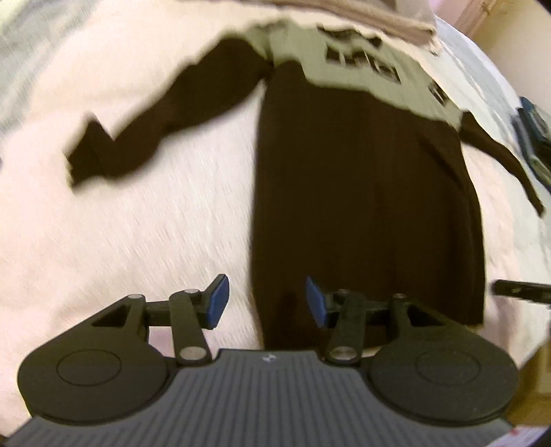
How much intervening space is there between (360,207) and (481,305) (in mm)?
221

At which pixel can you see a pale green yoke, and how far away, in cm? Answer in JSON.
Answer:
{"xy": [344, 58], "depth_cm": 36.8}

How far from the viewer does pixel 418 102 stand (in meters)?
0.37

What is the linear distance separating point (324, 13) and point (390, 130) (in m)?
0.44

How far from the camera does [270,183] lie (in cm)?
24.9

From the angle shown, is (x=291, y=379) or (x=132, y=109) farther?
(x=132, y=109)

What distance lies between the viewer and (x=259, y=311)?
0.20 metres

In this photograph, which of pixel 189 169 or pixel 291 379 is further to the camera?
pixel 189 169

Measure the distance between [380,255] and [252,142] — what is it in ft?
0.59

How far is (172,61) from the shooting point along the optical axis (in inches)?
11.90

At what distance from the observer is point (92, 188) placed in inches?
8.44

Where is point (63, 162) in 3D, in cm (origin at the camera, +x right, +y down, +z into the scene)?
(-24.7, -8.0, 21.7)

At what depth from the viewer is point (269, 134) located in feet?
0.89

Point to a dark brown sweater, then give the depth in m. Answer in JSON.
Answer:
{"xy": [362, 192], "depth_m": 0.262}

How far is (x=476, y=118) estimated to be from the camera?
446mm

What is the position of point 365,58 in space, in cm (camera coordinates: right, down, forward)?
(16.6, -31.9, 37.6)

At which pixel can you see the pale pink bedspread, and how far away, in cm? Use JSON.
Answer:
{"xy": [137, 240], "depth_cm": 20.9}

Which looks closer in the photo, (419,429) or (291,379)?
(419,429)

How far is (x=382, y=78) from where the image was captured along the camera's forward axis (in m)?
0.37

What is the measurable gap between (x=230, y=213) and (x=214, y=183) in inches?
1.41
